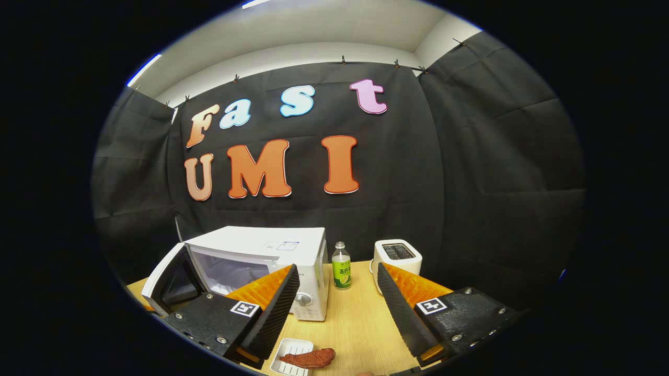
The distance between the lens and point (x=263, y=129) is 75.5 cm.
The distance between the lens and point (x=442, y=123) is 71.6 cm.
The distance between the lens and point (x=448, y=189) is 72.4 cm.
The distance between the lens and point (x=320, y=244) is 41.4 cm.
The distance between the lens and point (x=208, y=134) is 72.9 cm.
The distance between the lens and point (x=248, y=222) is 76.4 cm.
